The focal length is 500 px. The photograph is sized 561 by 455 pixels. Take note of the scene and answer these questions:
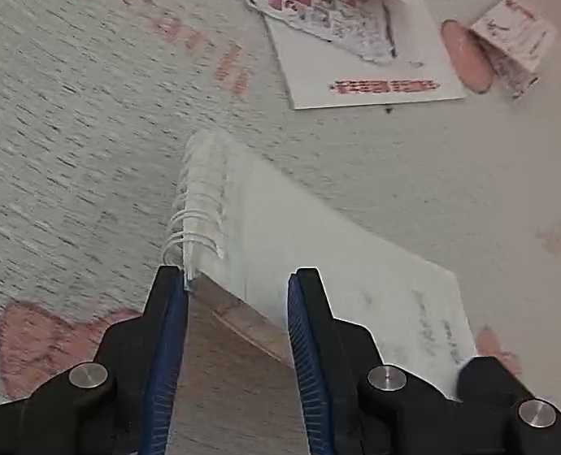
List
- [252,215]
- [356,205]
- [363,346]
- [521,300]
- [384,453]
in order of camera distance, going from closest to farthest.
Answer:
[384,453]
[363,346]
[252,215]
[356,205]
[521,300]

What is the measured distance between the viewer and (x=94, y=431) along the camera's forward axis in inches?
2.72

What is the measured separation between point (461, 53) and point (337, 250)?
0.685 feet

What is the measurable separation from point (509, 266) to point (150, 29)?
24.0 centimetres

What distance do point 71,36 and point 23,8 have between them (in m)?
0.022

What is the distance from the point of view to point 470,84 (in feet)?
0.993

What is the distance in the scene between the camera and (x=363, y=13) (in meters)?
0.256

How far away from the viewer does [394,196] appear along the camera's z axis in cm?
23.7

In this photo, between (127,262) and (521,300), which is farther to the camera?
(521,300)

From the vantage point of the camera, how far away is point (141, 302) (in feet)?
0.518

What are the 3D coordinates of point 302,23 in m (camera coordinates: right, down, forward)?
(0.011, -0.098, 0.226)

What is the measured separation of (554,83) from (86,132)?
0.405m

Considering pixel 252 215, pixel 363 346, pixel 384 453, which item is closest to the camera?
pixel 384 453

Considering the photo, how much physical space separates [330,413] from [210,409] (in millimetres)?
97

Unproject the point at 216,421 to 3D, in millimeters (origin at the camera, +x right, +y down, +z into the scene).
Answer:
(-21, 68, 163)

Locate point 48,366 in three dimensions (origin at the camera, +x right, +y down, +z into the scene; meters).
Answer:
(-0.069, 0.045, 0.136)

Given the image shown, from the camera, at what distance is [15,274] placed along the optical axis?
137 millimetres

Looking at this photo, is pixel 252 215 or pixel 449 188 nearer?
pixel 252 215

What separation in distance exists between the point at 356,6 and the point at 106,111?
0.161 metres

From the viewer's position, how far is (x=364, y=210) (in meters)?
0.223

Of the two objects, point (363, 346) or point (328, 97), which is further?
point (328, 97)

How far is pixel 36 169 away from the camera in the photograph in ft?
0.480

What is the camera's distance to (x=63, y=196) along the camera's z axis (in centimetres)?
15.0
